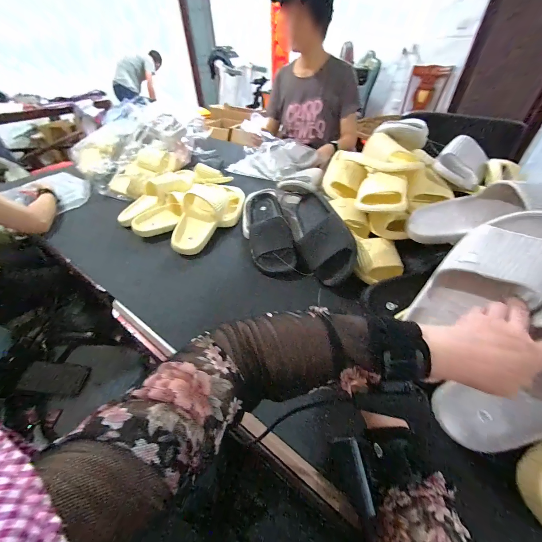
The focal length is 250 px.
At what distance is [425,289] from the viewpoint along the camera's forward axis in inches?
15.05

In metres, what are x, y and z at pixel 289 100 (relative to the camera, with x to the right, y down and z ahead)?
(0.094, -0.870, 1.250)

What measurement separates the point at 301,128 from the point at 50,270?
4.229 ft

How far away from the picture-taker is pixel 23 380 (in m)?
0.694

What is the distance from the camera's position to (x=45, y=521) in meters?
0.100

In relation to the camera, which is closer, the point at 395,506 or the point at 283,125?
the point at 395,506

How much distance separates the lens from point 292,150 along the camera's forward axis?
1.012 metres

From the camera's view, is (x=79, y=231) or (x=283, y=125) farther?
(x=283, y=125)

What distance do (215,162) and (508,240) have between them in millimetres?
1025

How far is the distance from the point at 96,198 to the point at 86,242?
0.527 feet

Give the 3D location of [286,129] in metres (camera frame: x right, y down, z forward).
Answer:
(0.087, -0.774, 1.343)

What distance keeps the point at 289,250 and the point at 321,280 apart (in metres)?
0.104

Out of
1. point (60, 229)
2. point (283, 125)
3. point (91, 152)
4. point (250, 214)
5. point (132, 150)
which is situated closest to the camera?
point (250, 214)

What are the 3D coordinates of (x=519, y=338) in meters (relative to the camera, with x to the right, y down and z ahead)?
(0.242, 0.066, 0.239)

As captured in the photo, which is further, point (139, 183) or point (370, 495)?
point (139, 183)

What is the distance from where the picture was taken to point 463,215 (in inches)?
18.12

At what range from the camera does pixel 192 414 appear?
0.536 ft

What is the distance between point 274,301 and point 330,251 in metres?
0.169

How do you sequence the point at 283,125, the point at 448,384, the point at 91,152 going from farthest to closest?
the point at 283,125
the point at 91,152
the point at 448,384

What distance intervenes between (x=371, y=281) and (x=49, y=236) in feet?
3.144

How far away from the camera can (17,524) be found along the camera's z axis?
93 mm

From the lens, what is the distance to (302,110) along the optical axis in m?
1.209

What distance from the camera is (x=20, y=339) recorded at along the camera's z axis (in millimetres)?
861
